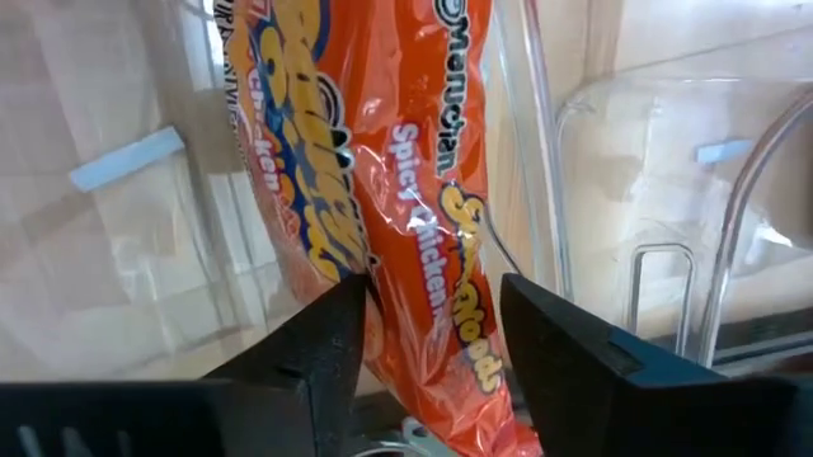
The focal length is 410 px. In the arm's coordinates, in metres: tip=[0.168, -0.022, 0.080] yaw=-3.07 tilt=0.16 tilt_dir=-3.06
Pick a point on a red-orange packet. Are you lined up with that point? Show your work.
Red-orange packet: at (419, 229)
Going straight down, the gripper lands at: (443, 298)
Offset right in the image ≈ -0.009 m
Offset up in the image ≈ 0.026 m
Image right, in the arm's axes = (cos(yaw), sin(yaw)) = (cos(-3.07), sin(-3.07)) = (-0.997, -0.072)
Image up, in the arm's axes = (-sin(yaw), cos(yaw)) = (0.072, -0.997)
Move = offset right * image right + offset up * image up = -0.009 * (-0.997, -0.072) + 0.026 * (0.072, -0.997) = (0.011, -0.025) m
New position = tip + move = (0.168, -0.022) + (0.011, -0.025) = (0.179, -0.047) m
Distance to move = sqrt(0.011^2 + (-0.025)^2) = 0.027 m
Lined up (within 0.02 m)? 0.027 >= 0.02, so no
